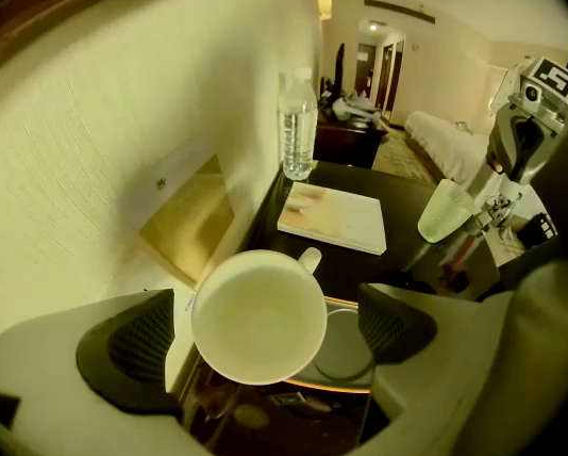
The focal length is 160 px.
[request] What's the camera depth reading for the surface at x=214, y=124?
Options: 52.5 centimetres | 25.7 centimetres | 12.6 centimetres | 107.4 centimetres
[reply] 12.6 centimetres
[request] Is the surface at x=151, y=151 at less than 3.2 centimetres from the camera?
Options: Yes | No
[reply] No
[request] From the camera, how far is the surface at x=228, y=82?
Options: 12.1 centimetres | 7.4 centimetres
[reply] 12.1 centimetres
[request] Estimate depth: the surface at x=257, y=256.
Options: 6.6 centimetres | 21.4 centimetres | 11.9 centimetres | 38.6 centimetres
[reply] 11.9 centimetres
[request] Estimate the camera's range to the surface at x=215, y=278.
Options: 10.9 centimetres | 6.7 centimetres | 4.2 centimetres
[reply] 10.9 centimetres
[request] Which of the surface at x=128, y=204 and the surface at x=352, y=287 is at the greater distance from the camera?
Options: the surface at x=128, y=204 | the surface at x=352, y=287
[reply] the surface at x=352, y=287
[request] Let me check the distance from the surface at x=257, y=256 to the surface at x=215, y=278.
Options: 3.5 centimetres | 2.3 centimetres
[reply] 3.5 centimetres
